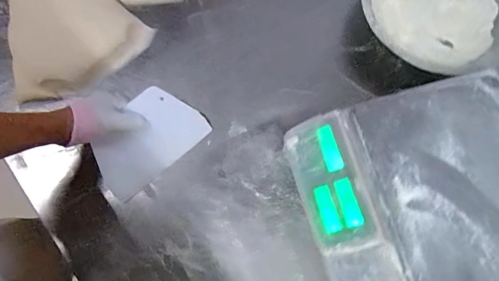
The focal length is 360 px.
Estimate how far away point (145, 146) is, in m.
0.589
